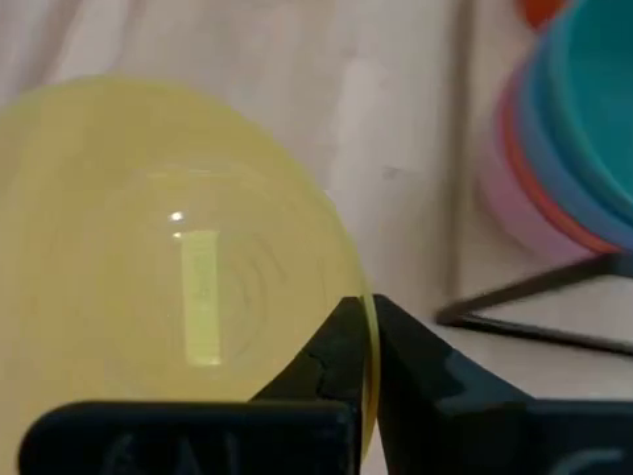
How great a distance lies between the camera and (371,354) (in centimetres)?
8.8

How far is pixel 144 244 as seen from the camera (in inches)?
5.57

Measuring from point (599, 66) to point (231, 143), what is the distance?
246 mm

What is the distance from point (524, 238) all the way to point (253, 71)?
255mm

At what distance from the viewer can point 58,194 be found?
13.0 centimetres

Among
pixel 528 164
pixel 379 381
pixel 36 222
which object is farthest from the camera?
pixel 528 164

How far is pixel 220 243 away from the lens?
0.460 feet

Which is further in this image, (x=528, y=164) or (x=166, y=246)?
(x=528, y=164)

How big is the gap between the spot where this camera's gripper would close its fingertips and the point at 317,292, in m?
0.02

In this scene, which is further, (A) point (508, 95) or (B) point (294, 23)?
(B) point (294, 23)

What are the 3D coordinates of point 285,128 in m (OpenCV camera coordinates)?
(-0.026, -0.090, 0.357)

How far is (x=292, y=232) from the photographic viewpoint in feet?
0.43

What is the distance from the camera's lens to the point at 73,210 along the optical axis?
13.4 centimetres

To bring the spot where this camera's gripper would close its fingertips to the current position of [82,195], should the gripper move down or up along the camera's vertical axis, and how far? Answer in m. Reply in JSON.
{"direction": "up", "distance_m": 0.033}

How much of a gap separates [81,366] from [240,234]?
6.8cm

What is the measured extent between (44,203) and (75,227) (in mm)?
12

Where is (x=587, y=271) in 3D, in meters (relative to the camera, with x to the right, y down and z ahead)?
(0.107, 0.013, 0.168)

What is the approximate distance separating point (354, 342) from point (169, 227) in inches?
3.41

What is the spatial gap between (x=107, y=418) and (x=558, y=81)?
220mm

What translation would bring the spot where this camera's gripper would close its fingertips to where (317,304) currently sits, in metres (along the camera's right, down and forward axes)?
(-0.010, 0.001, 0.021)

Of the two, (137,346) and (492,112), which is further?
(492,112)

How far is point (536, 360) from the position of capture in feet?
1.06

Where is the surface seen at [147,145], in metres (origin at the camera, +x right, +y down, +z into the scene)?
(-0.051, -0.028, 0.130)

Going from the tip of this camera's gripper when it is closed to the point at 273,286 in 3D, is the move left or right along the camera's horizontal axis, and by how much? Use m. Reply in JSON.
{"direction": "left", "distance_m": 0.024}

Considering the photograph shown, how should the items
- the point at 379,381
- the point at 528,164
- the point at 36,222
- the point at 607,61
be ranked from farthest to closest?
the point at 607,61 > the point at 528,164 > the point at 36,222 > the point at 379,381

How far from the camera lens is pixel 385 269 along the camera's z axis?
33.1cm

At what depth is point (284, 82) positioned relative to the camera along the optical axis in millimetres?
371
